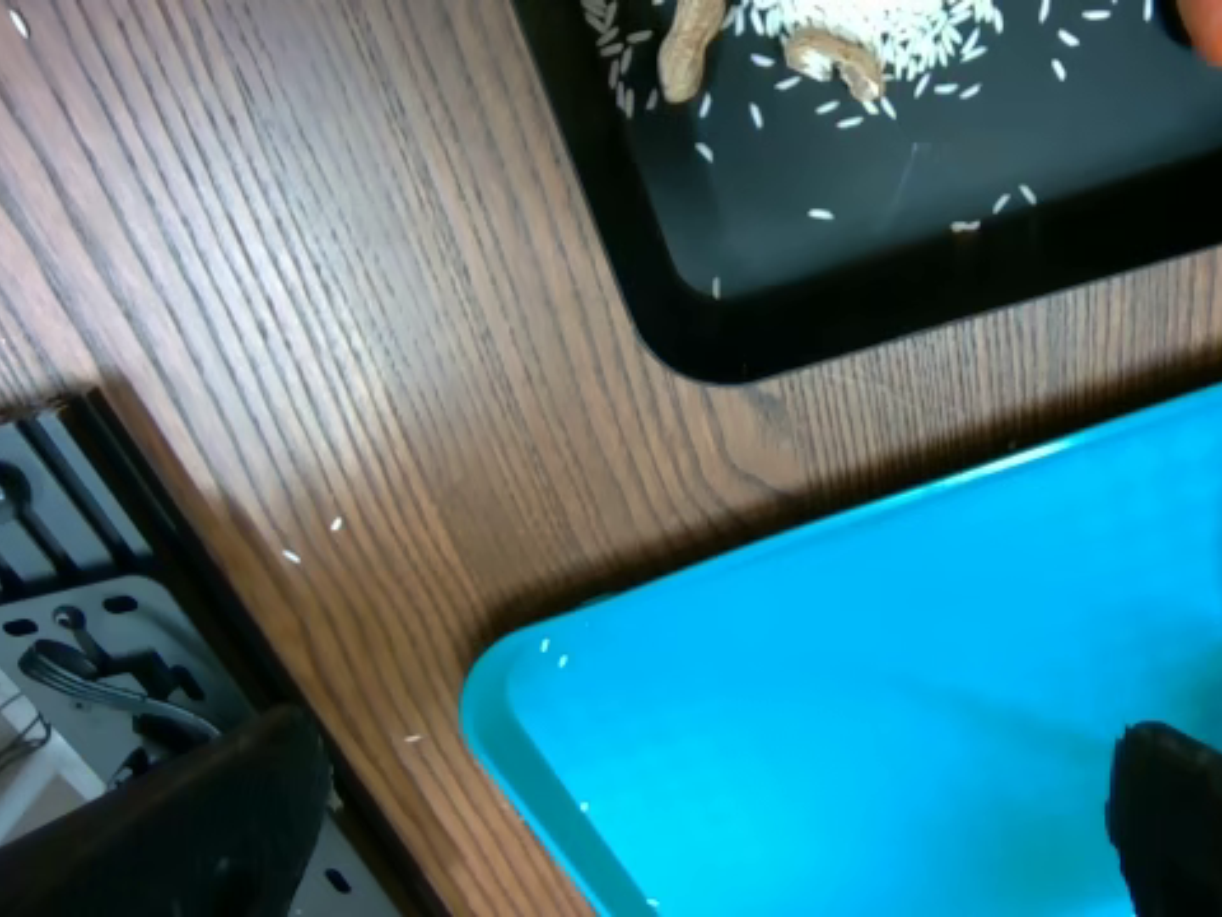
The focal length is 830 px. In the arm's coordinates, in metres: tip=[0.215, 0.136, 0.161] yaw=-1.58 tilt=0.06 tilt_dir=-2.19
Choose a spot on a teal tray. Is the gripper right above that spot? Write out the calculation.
Teal tray: pixel (800, 734)
Spot straight below the gripper: (693, 314)
Offset right in the image ≈ 0.042 m
Offset up in the image ≈ -0.178 m
Image right, in the arm's axes = (cos(yaw), sin(yaw)) = (cos(-1.58), sin(-1.58)) = (-0.009, -1.000)
Image up, in the arm's axes = (-sin(yaw), cos(yaw)) = (1.000, -0.009)
Move = offset right × image right + offset up × image up = 0.042 × (-0.009, -1.000) + (-0.178) × (1.000, -0.009) = (-0.178, -0.040) m
Target = tip + move = (0.215, 0.136) + (-0.178, -0.040) = (0.037, 0.096) m
Length of the move = √((-0.178)² + (-0.040)²) = 0.182 m
Lined up (within 0.02 m)? 0.182 ≥ 0.02, so no
